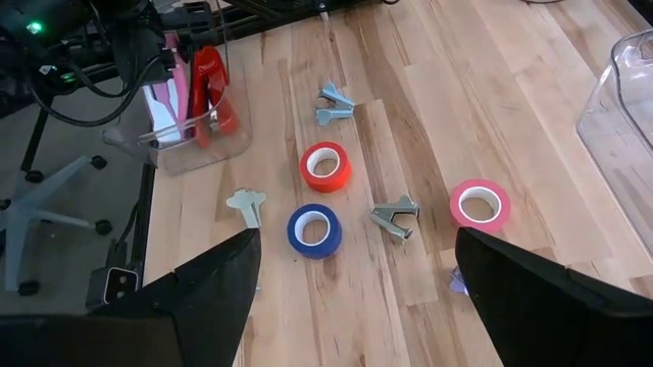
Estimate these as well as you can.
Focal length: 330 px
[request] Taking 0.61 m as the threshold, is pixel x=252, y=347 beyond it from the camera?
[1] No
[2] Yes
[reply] 1
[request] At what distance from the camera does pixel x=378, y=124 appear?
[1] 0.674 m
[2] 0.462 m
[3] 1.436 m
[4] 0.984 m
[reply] 2
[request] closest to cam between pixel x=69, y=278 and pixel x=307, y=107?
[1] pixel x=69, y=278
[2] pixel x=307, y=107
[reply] 2
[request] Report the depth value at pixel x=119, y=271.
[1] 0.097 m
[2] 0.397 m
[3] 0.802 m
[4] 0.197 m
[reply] 2
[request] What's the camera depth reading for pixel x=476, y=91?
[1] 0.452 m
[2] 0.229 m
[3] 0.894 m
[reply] 1
